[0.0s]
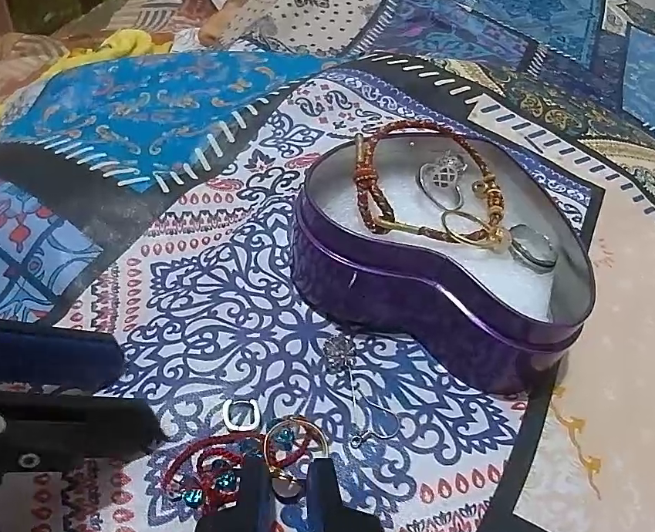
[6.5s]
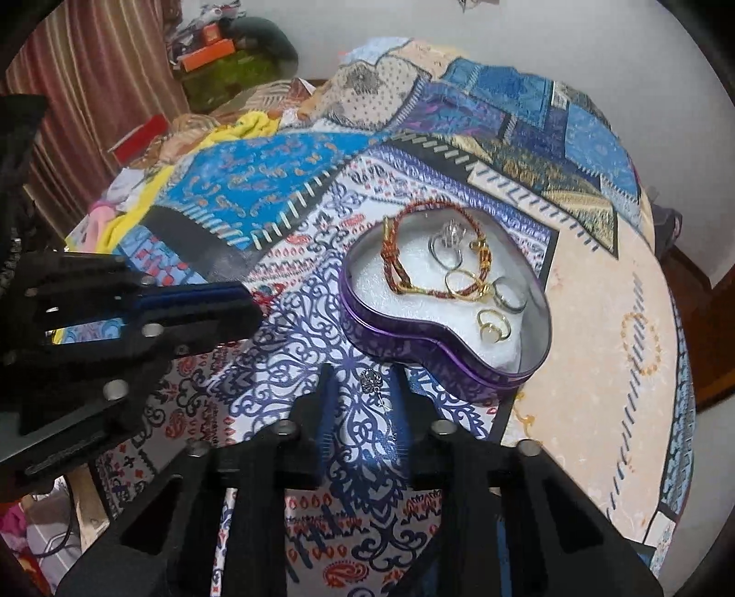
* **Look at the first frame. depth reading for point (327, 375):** 0.14 m
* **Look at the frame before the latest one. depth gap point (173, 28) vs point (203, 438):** 0.77 m
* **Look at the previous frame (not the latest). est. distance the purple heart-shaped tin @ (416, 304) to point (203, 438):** 0.07 m
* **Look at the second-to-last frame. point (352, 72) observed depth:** 0.26 m
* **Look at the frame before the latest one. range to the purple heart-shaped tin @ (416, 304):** 0.14 m
